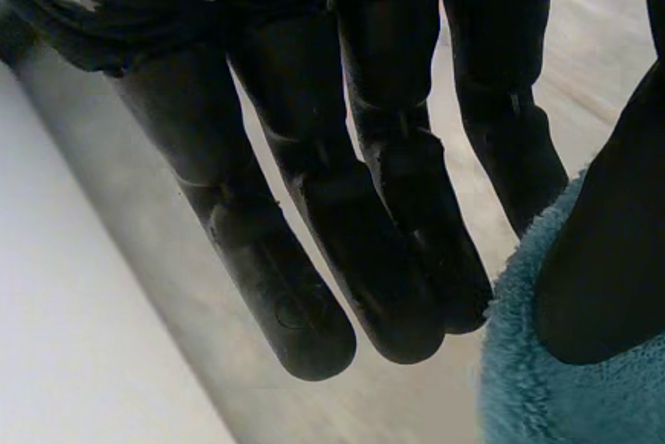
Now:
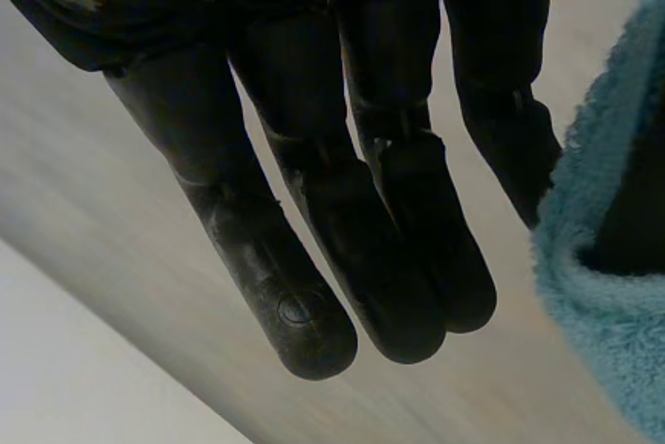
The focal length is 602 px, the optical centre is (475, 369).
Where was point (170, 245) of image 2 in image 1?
[316, 397]
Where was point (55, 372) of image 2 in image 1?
out of view
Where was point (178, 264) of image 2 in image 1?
[318, 415]
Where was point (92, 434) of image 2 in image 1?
out of view
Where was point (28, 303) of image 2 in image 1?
[187, 423]
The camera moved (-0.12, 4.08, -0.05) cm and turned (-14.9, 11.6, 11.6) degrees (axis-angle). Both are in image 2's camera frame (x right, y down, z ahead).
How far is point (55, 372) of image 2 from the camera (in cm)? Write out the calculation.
Match in image 1: out of view, so can't triangulate
Depth by eye ≈ 62.2 cm
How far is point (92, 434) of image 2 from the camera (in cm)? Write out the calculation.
Match in image 1: out of view, so can't triangulate
Depth by eye ≈ 60.6 cm
